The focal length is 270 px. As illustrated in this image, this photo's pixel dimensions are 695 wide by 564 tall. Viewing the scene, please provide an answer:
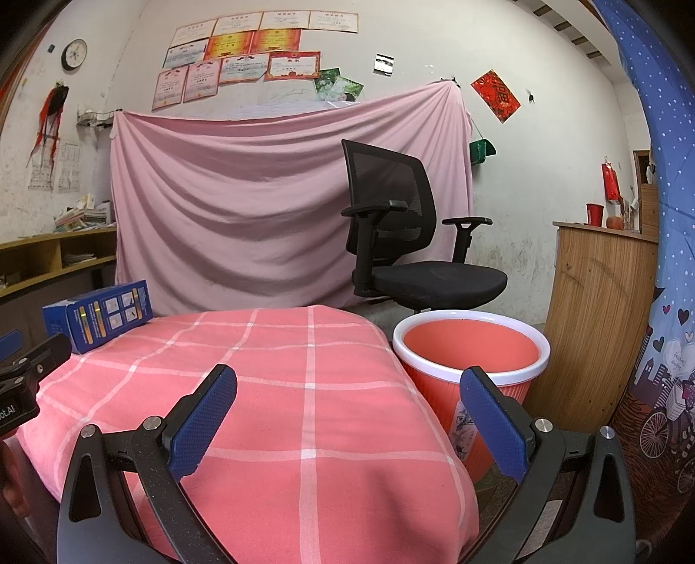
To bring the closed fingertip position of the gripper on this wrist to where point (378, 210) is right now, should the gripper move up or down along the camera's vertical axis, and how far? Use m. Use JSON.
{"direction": "up", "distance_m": 0.241}

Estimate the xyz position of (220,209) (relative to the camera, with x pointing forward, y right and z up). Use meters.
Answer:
(1.033, -0.542, 0.350)

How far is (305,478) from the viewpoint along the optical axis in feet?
0.41

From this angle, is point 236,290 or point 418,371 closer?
point 418,371

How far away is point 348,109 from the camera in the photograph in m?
1.05

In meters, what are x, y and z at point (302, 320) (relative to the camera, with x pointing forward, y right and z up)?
(0.449, -0.072, -0.053)

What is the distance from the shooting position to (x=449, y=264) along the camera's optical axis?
3.186ft

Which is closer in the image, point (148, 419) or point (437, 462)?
point (148, 419)

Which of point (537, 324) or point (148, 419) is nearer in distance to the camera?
point (148, 419)

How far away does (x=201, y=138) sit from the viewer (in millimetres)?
945

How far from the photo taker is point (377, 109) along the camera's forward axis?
107.6cm

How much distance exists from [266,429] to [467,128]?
1525 mm

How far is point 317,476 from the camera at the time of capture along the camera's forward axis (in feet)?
0.42

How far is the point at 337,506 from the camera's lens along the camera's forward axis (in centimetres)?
10.5

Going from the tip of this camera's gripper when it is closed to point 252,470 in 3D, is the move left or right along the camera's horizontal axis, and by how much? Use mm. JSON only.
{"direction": "left", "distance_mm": 58}

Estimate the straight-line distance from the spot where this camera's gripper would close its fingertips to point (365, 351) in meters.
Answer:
0.20

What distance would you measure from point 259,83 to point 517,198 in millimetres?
1599

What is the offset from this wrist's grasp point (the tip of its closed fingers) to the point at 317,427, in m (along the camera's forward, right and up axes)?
(0.050, -0.022, -0.066)

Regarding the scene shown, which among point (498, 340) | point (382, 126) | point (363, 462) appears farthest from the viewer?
point (382, 126)

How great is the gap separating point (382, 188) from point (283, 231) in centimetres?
46.2

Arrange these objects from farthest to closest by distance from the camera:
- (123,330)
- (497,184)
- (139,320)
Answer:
(497,184), (139,320), (123,330)

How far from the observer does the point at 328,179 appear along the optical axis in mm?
1105

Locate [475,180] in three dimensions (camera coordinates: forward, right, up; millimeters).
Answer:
(1264, 723, 607)

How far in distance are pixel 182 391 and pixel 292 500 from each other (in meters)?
0.16

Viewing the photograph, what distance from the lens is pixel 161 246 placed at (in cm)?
100.2

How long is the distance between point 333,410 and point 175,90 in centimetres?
161.1

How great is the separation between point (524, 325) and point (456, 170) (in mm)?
1024
